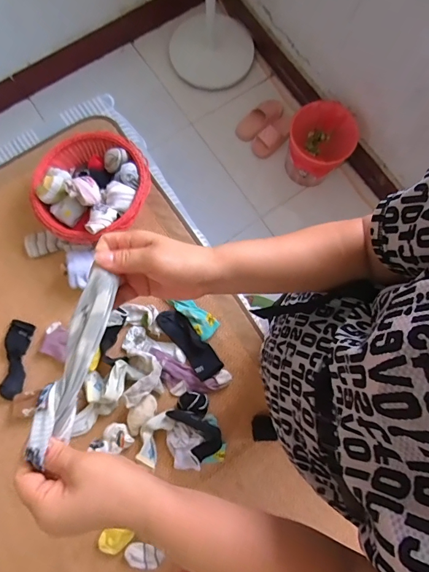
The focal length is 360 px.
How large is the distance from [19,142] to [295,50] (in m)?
1.06

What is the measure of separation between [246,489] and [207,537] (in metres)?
0.60

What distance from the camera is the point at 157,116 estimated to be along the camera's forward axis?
4.826 ft

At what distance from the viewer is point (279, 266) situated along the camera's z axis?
0.39 m

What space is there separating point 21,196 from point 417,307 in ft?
3.35

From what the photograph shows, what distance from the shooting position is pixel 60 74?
58.44 inches

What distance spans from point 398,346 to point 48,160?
940mm

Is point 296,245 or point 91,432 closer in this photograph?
point 296,245

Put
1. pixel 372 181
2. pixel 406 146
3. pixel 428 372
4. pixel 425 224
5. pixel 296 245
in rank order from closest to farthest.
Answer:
pixel 428 372
pixel 425 224
pixel 296 245
pixel 406 146
pixel 372 181

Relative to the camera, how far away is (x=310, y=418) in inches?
15.73

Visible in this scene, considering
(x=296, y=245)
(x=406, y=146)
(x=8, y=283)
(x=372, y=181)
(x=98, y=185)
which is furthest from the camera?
(x=372, y=181)

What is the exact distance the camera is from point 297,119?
1247 millimetres

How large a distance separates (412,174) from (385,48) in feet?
1.49

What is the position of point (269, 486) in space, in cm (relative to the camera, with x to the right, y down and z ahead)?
(12.9, 45.4, 87.0)

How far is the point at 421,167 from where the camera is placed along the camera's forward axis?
1221 mm

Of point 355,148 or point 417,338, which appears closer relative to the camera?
point 417,338

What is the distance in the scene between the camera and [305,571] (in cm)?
32.9

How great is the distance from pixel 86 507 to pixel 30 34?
1.61 meters

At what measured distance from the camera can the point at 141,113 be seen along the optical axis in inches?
58.95

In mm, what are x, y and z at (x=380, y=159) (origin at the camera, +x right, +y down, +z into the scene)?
(621, -476, 1278)

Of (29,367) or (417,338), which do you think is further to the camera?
(29,367)

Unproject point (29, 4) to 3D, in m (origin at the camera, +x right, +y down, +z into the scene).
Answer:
(-0.653, -1.000, 1.224)

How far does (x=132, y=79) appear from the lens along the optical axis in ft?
4.91
